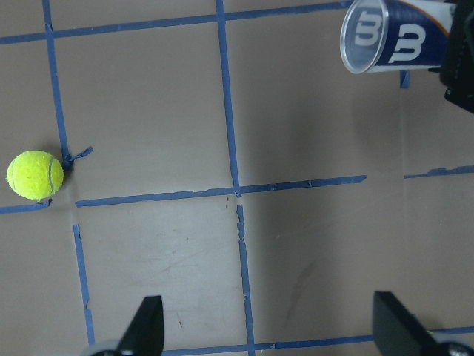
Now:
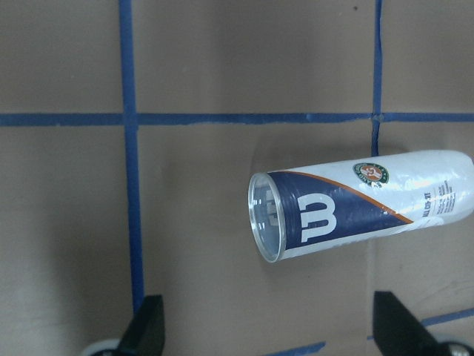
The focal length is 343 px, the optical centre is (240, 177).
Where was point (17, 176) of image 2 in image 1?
[161, 56]
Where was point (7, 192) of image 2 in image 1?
[156, 66]
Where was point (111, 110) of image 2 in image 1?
[209, 13]
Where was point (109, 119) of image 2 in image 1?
[208, 18]
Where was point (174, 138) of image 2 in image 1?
[248, 27]
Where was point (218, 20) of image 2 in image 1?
out of view
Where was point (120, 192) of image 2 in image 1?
[216, 64]
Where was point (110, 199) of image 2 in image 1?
[211, 68]
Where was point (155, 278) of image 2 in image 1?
[240, 120]
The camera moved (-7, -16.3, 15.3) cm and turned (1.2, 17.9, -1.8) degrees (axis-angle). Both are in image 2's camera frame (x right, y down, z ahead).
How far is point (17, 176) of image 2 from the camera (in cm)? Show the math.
Match in image 1: (161, 56)
Lens distortion: small
With the camera's turn undone = (161, 56) rotated by (-1.2, -17.9, 1.8) degrees = (41, 44)
Disparity in y = 44 - 176 = -132 px
Pixels from centre = 44 - 177 = -133 px
Depth = (focal length * move down - pixels from centre * move ahead) / disparity = (343 * (-16.3) - (-133) * 15.3) / (-132) = (-5590.9 - (-2034.9)) / (-132) = -3556 / (-132) = 26.9 cm
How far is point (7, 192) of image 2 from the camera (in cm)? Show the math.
Match in image 1: (156, 66)
Lens distortion: small
With the camera's turn undone = (156, 66) rotated by (-1.2, -17.9, 1.8) degrees = (34, 54)
Disparity in y = 54 - 192 = -138 px
Pixels from centre = 54 - 177 = -123 px
Depth = (focal length * move down - pixels from centre * move ahead) / disparity = (343 * (-16.3) - (-123) * 15.3) / (-138) = (-5590.9 - (-1881.9)) / (-138) = -3709 / (-138) = 26.9 cm
